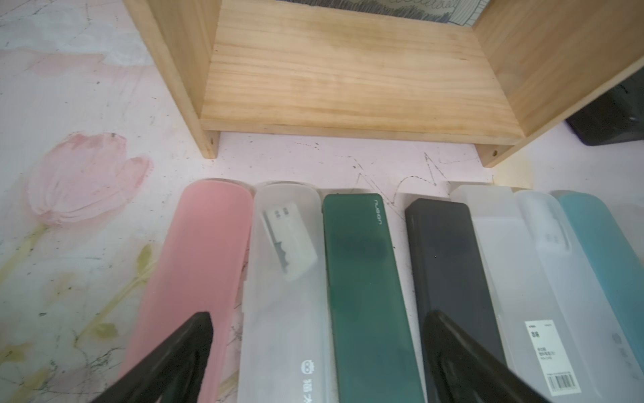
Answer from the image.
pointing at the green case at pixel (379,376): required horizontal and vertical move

2.1 inches to the right / 5.0 inches down

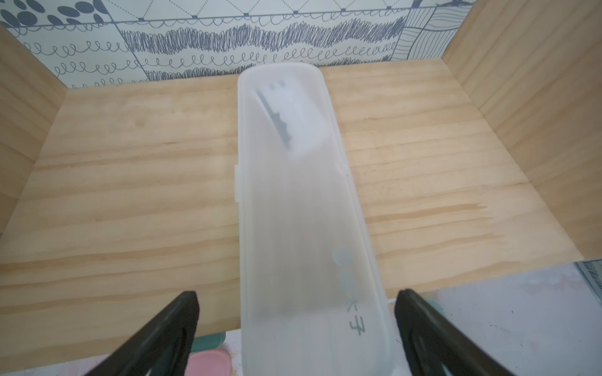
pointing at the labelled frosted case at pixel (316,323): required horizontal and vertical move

0.4 inches to the right / 0.5 inches down

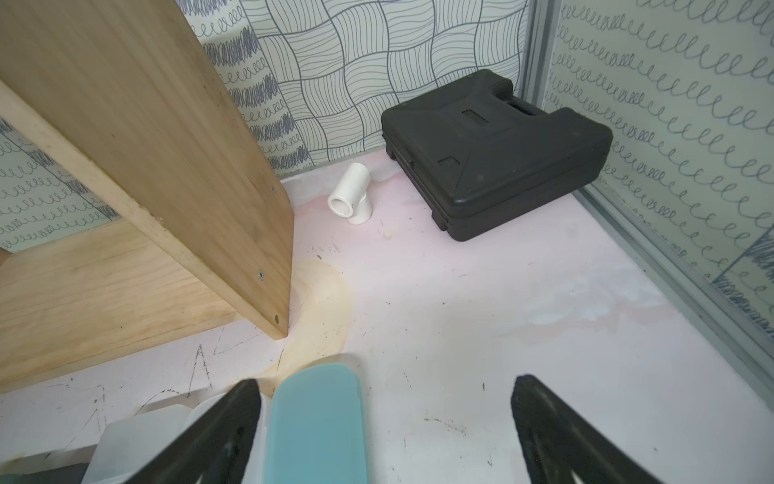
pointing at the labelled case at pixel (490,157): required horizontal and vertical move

4.4 inches to the right / 1.2 inches up

